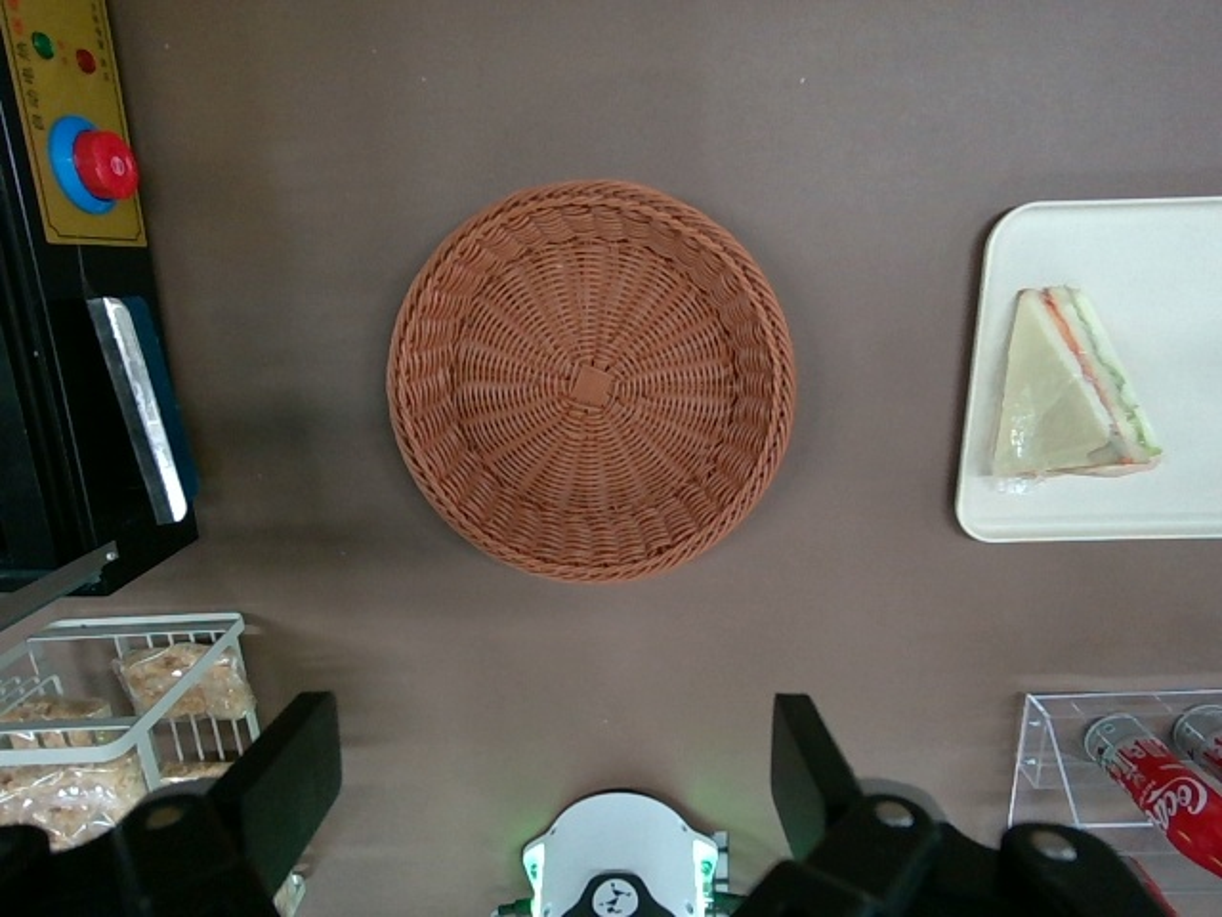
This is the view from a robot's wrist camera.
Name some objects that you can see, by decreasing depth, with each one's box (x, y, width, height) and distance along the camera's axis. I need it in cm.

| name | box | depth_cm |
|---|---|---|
| white wire basket | [1008, 690, 214, 227] | 68.6 |
| white wire basket | [0, 613, 260, 178] | 66.6 |
| plastic wrapped bread | [160, 760, 71, 25] | 66.1 |
| plastic wrapped bread | [115, 642, 139, 78] | 62.4 |
| red soda can | [1085, 714, 137, 163] | 57.4 |
| plastic wrapped bread | [0, 697, 111, 52] | 56.9 |
| round brown wicker basket | [388, 181, 406, 400] | 56.9 |
| white rectangular tray | [957, 197, 265, 346] | 55.0 |
| wrapped sandwich | [993, 287, 168, 191] | 51.8 |
| plastic wrapped bread | [0, 753, 147, 97] | 50.4 |
| black toaster oven | [0, 0, 197, 594] | 48.3 |

